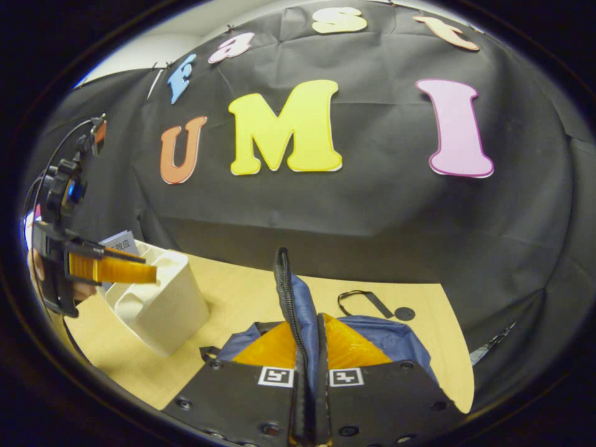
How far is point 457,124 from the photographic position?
28.6cm

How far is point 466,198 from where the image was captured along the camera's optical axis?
337mm

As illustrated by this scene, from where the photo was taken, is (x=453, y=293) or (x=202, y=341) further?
(x=453, y=293)

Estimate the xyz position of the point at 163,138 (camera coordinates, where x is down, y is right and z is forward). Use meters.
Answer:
(-0.446, -0.635, 0.675)

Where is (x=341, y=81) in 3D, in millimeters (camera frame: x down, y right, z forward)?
(-430, 103, 385)

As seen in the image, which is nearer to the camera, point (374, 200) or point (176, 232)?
point (374, 200)

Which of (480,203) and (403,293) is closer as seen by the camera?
(480,203)

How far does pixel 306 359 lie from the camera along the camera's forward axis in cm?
7.8

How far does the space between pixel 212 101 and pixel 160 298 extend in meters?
0.728

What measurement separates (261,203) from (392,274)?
0.448 metres

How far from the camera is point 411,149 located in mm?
369

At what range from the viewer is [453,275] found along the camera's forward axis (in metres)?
0.421

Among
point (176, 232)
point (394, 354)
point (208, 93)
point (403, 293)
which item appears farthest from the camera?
point (176, 232)

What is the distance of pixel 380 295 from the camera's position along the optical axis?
0.475 m

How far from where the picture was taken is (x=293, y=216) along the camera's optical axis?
539mm

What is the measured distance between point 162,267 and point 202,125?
57.5 centimetres

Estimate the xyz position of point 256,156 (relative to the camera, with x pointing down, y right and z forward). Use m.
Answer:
(-0.222, -0.124, 0.544)

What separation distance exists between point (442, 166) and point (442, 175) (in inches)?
0.97

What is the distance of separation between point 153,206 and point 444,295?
1.252 metres

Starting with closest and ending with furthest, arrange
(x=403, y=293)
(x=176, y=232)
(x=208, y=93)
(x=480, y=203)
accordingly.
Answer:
(x=480, y=203), (x=403, y=293), (x=208, y=93), (x=176, y=232)

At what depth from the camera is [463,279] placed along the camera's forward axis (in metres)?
0.401

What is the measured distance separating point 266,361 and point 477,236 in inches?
21.79

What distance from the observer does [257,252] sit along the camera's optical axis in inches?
24.62
